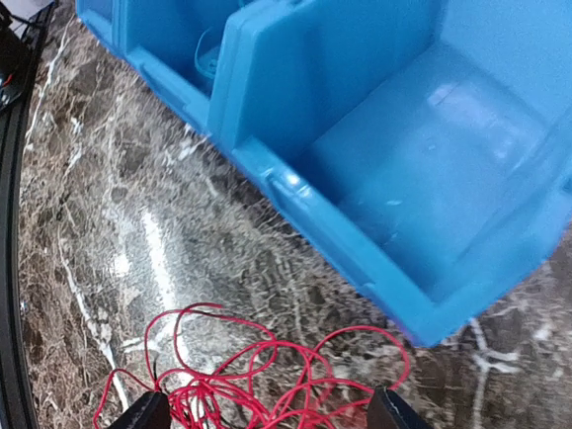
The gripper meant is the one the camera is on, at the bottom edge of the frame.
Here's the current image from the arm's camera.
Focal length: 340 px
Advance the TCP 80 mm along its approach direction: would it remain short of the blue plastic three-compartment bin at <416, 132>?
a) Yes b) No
a

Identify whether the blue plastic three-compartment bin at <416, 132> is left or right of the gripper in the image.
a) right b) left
a

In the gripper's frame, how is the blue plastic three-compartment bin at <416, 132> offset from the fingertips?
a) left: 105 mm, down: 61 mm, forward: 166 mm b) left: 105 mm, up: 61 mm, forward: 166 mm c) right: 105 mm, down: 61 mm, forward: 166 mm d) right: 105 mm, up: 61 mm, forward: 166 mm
d

